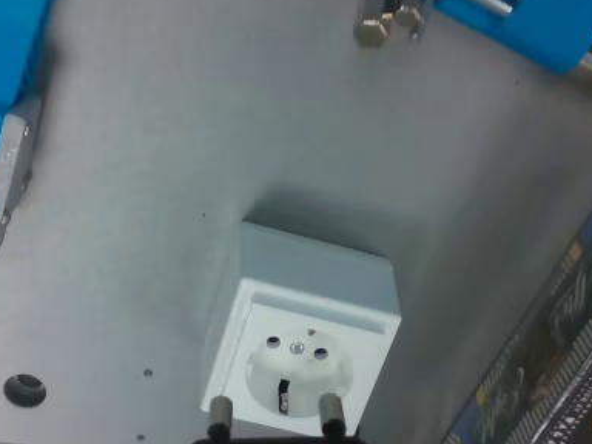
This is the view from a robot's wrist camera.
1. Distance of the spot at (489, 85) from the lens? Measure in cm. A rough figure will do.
That's 35 cm.
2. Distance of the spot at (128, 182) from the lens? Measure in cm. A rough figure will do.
That's 36 cm.
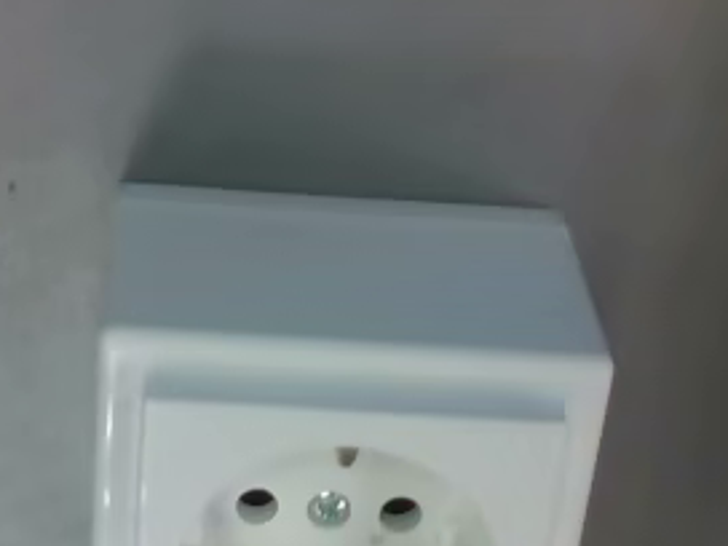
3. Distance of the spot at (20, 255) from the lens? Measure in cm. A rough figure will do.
That's 23 cm.
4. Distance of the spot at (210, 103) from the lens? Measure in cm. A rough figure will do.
That's 22 cm.
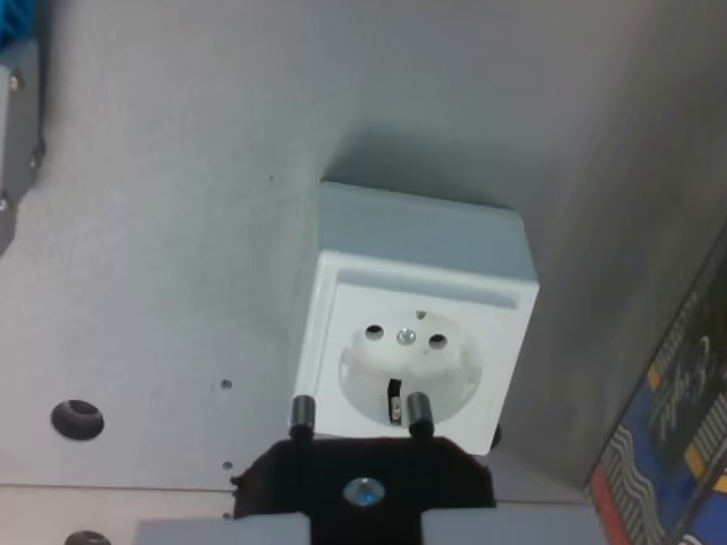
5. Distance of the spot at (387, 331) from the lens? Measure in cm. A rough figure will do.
That's 28 cm.
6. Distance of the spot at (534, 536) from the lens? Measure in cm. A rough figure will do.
That's 11 cm.
